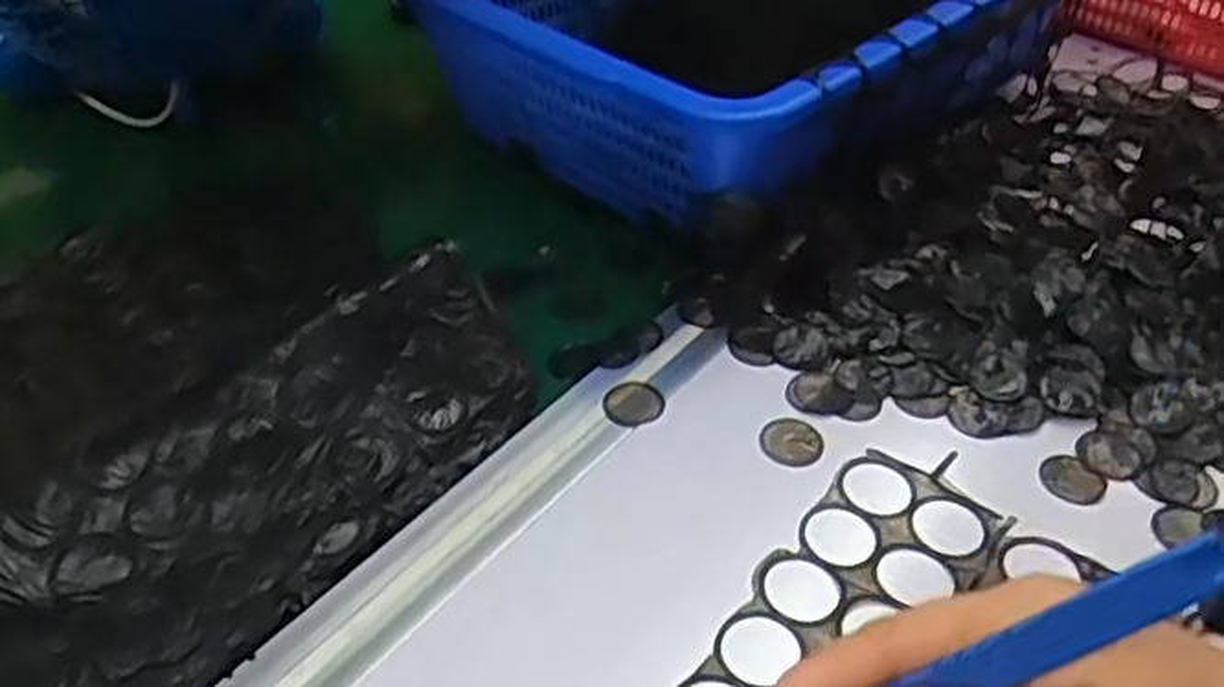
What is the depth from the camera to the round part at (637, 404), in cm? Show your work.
Edges: (601, 404), (666, 404)
True span across the line of sight ≈ 3.0 cm
Span in the image = 666 - 601 = 65 px
Focal length ≈ 1040 px
Distance from the camera = focal length · true span / span in the image = 1040 · 3.0 / 65 = 48.0 cm
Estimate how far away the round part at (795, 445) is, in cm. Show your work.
Edges: (759, 443), (824, 443)
True span across the line of sight ≈ 2.9 cm
Span in the image = 824 - 759 = 65 px
Distance from the camera = focal length · true span / span in the image = 1040 · 2.9 / 65 = 46.4 cm
